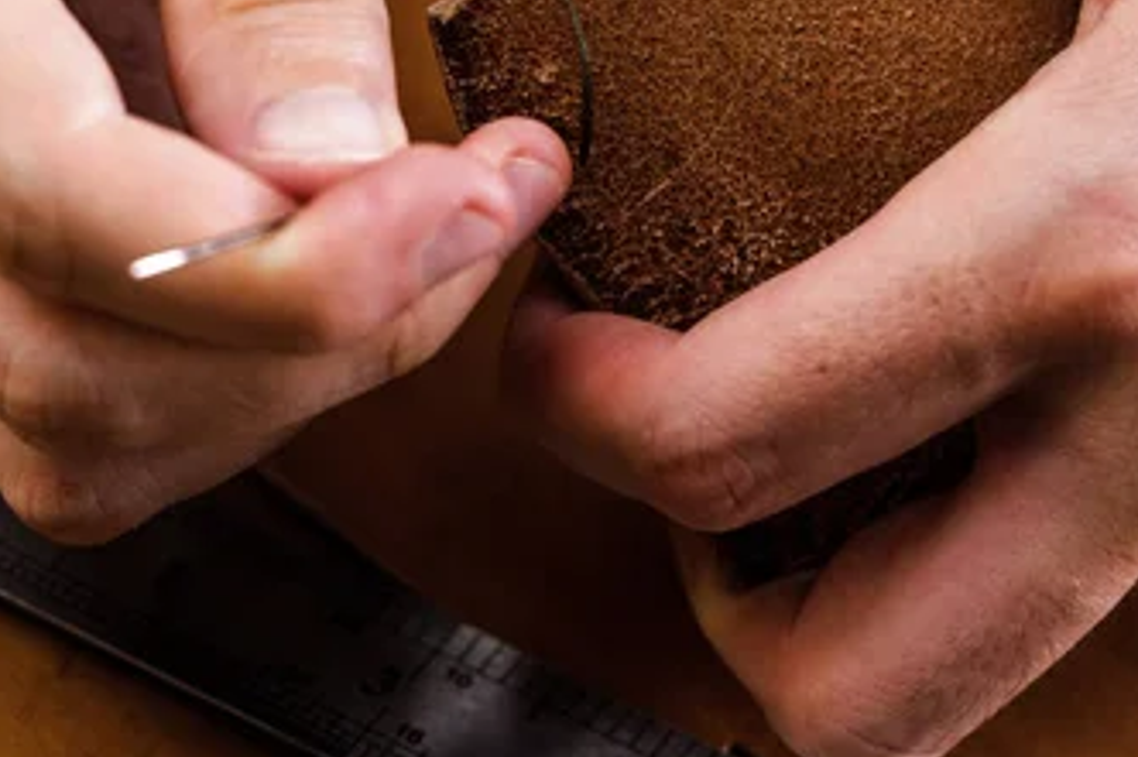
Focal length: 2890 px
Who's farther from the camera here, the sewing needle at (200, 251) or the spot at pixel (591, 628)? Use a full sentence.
Of the sewing needle at (200, 251) and the spot at pixel (591, 628), the one sitting further away is the spot at pixel (591, 628).
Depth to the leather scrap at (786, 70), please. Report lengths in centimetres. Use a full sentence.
The camera sees the leather scrap at (786, 70) at a depth of 31.5cm.
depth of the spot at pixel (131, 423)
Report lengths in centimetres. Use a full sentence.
The distance from the camera to the spot at pixel (131, 423) is 29.3cm.
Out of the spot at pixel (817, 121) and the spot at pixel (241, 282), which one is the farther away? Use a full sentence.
From the camera's viewpoint, the farther of the spot at pixel (817, 121) and the spot at pixel (241, 282) is the spot at pixel (817, 121).
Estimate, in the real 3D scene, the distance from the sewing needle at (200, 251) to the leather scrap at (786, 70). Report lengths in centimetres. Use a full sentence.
The distance separating the sewing needle at (200, 251) and the leather scrap at (786, 70) is roughly 7.5cm.
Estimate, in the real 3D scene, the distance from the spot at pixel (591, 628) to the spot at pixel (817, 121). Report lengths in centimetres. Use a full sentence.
Going straight from the spot at pixel (591, 628) to the spot at pixel (817, 121) covers 7.4cm.
